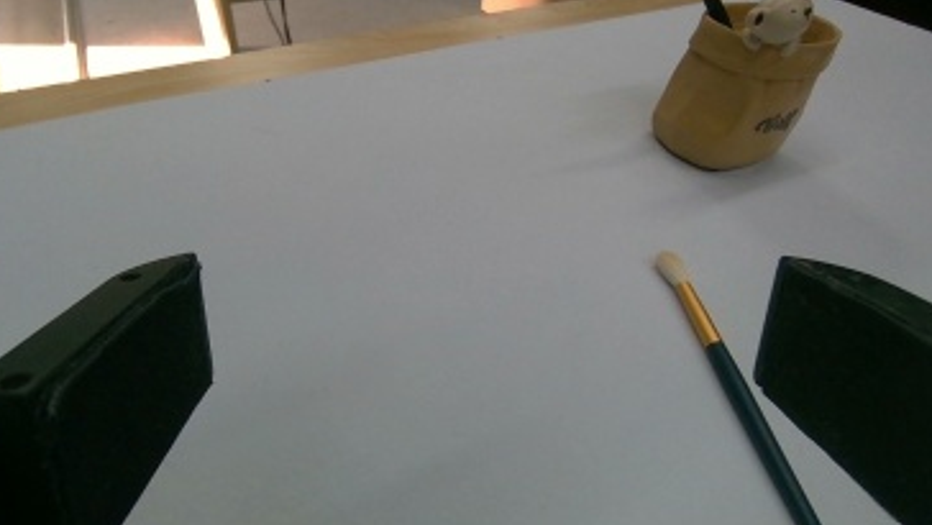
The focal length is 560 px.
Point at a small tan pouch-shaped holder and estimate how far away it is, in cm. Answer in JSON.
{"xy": [731, 103], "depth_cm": 30.9}
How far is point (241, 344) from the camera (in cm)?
23.1
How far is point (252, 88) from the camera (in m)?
0.386
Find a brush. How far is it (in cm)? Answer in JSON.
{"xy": [666, 262], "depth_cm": 26.6}
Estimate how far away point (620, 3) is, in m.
0.595
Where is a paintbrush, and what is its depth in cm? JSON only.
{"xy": [718, 14], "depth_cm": 31.0}
